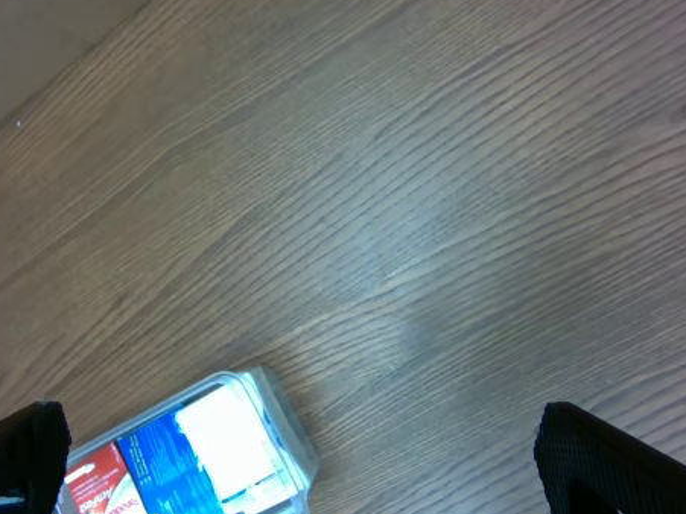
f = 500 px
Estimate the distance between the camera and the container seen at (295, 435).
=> 44.3 centimetres.
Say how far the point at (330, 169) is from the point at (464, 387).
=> 22.5 centimetres.
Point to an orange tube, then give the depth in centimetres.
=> Not visible.
